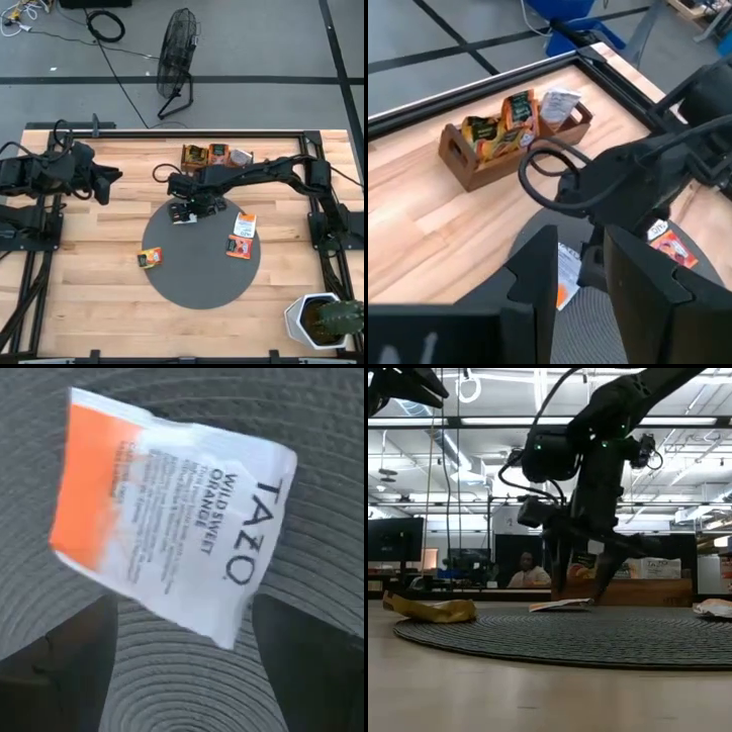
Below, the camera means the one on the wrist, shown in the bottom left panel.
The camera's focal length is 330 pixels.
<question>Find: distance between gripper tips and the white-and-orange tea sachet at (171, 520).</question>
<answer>Looks like 1.2 inches.</answer>
